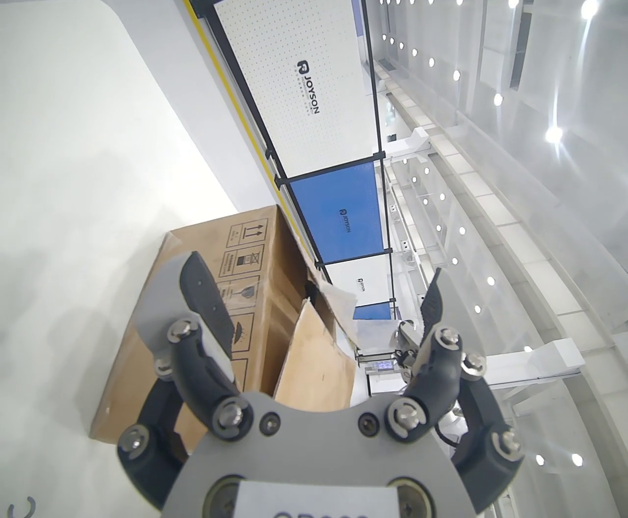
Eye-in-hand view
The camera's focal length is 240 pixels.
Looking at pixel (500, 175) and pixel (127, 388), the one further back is pixel (500, 175).
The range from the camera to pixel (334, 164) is 2.42 m.
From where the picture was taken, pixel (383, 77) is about 7.32 m away.
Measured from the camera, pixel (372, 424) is 0.06 m away.
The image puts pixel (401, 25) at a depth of 6.33 m.
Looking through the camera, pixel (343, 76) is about 1.85 m away.
